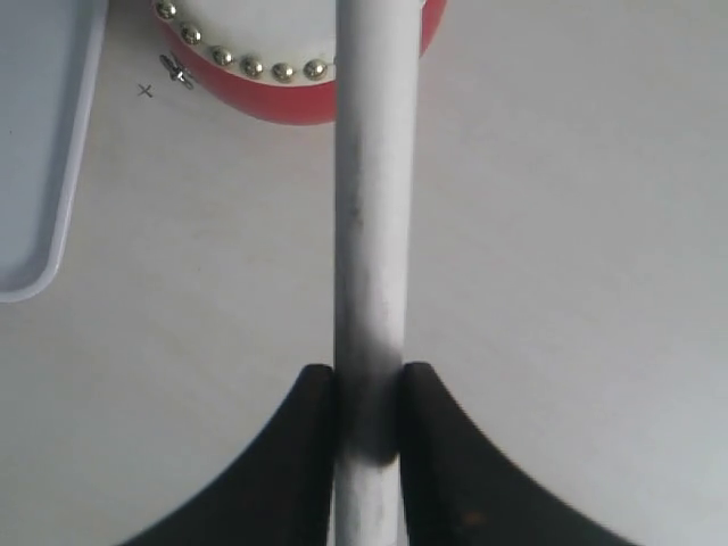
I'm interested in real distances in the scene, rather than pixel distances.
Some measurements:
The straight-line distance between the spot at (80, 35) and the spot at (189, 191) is 10.2 centimetres.
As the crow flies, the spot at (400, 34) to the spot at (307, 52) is 13.1 centimetres.
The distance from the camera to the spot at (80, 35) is 31.0 centimetres.
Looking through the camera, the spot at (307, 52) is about 21.4 centimetres away.
